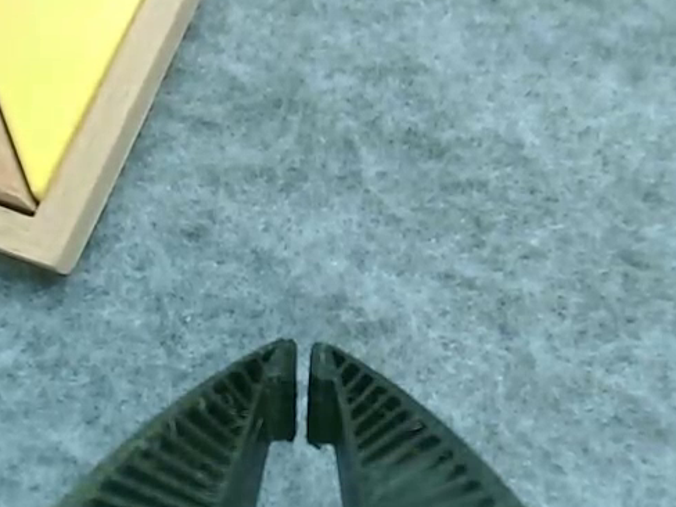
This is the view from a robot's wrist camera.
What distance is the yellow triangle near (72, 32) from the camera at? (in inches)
6.1 inches.
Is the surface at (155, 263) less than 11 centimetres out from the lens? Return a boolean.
False
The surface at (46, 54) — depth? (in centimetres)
15.3 centimetres.
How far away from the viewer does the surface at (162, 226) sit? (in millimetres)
152 millimetres.
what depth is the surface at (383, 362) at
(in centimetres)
14.5 centimetres.
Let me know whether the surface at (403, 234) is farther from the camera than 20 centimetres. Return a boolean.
False
